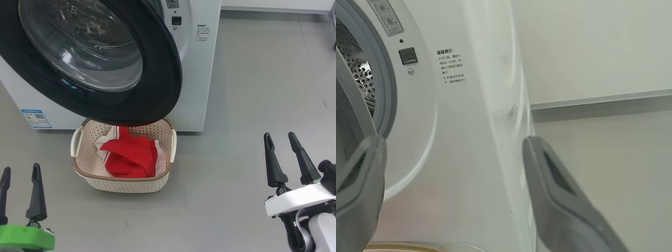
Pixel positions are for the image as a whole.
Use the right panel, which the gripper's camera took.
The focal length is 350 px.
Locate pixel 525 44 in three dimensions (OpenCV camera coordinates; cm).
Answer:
(6.0, -23.9, 107.3)

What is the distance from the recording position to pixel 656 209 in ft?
2.59

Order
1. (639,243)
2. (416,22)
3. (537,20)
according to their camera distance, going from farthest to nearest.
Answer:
(537,20)
(639,243)
(416,22)

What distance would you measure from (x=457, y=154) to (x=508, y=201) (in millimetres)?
111

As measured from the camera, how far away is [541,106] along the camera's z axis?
3.818 ft

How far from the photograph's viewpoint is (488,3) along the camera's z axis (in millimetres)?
563

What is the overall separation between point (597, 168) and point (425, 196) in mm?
556

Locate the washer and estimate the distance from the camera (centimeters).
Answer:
[470, 144], 49.8 centimeters

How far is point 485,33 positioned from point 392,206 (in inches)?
12.33

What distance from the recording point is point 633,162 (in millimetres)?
958

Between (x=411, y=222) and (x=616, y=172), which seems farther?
(x=616, y=172)

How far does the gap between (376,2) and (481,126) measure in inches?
8.38

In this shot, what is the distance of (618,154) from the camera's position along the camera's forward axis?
100.1 cm

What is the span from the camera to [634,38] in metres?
1.04

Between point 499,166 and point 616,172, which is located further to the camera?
point 616,172

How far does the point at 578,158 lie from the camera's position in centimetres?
101.9

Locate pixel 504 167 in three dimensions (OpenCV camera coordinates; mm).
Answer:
(0, 62, 526)

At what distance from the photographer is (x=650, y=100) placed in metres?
1.24
